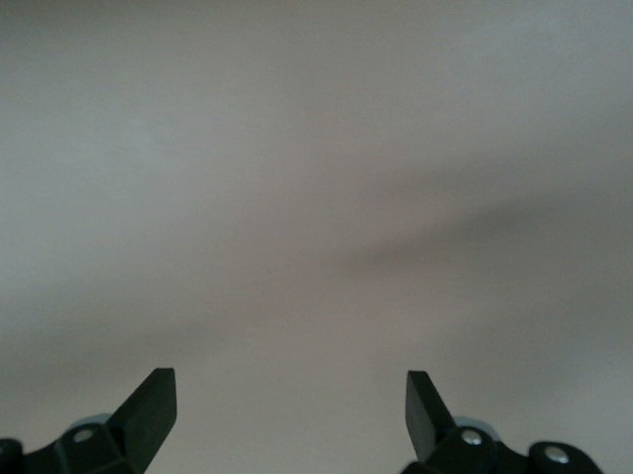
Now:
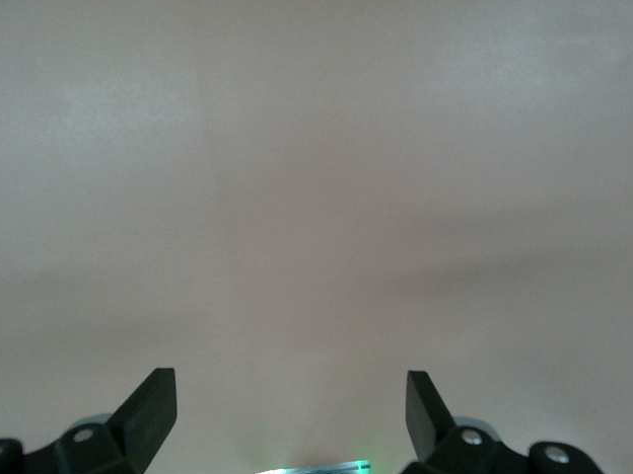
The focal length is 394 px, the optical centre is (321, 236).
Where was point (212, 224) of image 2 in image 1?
[339, 284]
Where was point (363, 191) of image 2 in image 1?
[505, 224]
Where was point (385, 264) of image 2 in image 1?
[536, 300]
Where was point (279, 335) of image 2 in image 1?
hidden
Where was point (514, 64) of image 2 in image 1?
out of view
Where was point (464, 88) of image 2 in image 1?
[613, 89]
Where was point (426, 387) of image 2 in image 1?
on the gripper
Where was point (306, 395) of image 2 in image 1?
hidden
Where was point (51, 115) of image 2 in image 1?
[152, 192]
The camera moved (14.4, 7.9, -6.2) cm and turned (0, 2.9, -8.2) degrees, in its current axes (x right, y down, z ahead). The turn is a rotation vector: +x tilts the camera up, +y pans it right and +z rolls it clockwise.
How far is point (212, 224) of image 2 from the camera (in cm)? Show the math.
Match in image 1: (339, 284)
Lens distortion: small
Without the rotation = (339, 284) rotated by (0, -2.9, 8.2) degrees = (312, 285)
Shift in x = 312 − 212 = 100 px
Pixels from centre = 312 − 321 = -9 px
Depth = (focal length × move right − pixels from centre × move ahead) ÷ shift = (394 × 14.4 − (-9) × (-6.2)) ÷ 100 = (5673.6 − 55.8) ÷ 100 = 5617.8 ÷ 100 = 56.2 cm
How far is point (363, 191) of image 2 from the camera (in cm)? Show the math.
Match in image 1: (505, 224)
Lens distortion: small
Without the rotation = (505, 224) rotated by (0, -2.9, 8.2) degrees = (481, 249)
Shift in x = 481 − 363 = 118 px
Pixels from centre = 481 − 321 = 160 px
Depth = (focal length × move right − pixels from centre × move ahead) ÷ shift = (394 × 14.4 − 160 × (-6.2)) ÷ 118 = (5673.6 − (-992)) ÷ 118 = 6665.6 ÷ 118 = 56.5 cm
